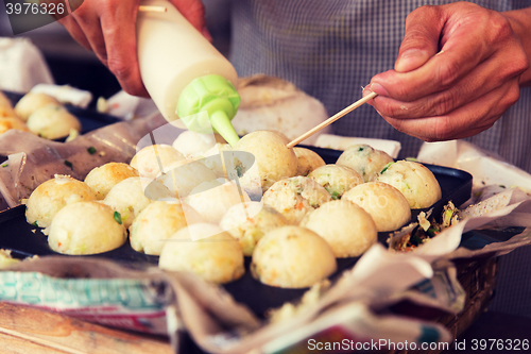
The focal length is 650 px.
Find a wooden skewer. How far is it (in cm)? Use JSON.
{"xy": [331, 119], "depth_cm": 39.2}
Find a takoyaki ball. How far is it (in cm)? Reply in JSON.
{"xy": [292, 258], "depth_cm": 31.3}
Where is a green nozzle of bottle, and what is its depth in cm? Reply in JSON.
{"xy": [209, 106], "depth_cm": 43.4}
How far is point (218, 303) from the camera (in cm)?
28.5
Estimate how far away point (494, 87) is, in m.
0.398
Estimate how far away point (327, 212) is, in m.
0.343
